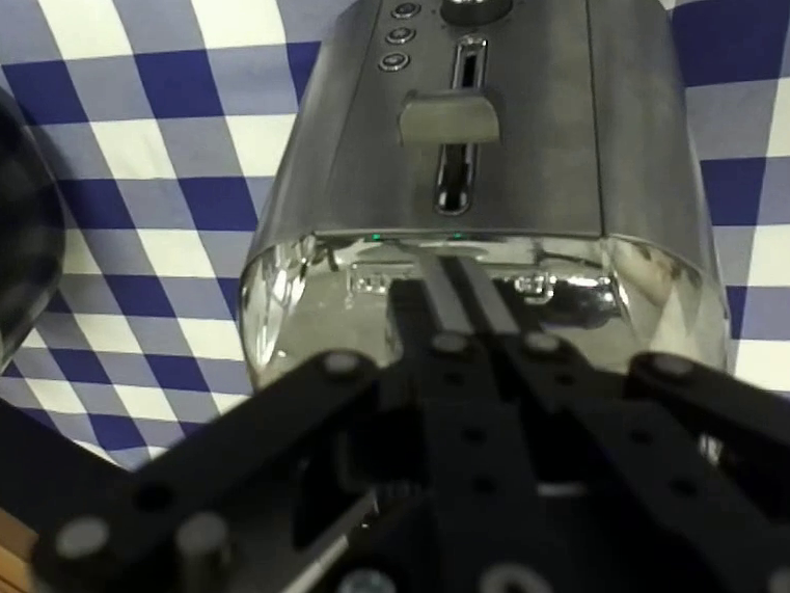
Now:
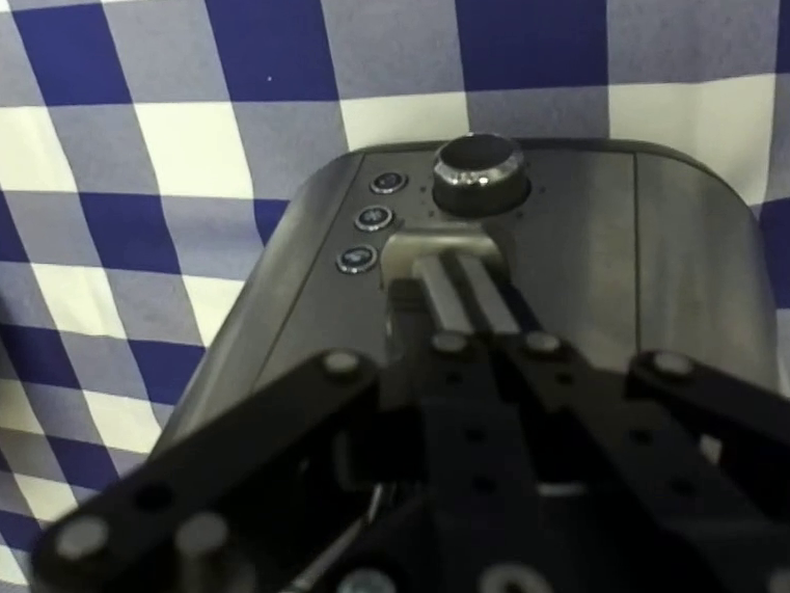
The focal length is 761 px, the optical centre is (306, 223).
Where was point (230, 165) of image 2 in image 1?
[266, 17]
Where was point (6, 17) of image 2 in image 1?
out of view
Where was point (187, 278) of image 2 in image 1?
[230, 119]
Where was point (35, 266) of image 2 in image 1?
[94, 124]
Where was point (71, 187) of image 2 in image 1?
[126, 50]
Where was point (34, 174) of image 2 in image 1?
[93, 43]
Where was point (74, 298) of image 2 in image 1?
[129, 148]
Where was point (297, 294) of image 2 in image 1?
[356, 90]
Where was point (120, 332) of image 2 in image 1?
[171, 173]
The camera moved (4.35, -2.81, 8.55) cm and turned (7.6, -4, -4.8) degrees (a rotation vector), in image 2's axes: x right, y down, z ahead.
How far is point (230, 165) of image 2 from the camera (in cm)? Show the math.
Same point in image 1: (266, 17)
Lens distortion: small
With the camera's turn undone = (266, 17) rotated by (-7.6, 4, 4.8) degrees = (332, 122)
Shift in x = 332 − 230 = 102 px
Pixels from centre = 332 − 306 = 26 px
Depth = (focal length × move right − pixels from centre × move ahead) ÷ shift = (761 × 4.35 − 26 × 8.55) ÷ 102 = (3310.35 − 222.3) ÷ 102 = 3088.05 ÷ 102 = 30.3 cm
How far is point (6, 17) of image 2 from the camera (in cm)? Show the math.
Same point in image 1: out of view, so can't triangulate
Depth by eye ≈ 30.6 cm
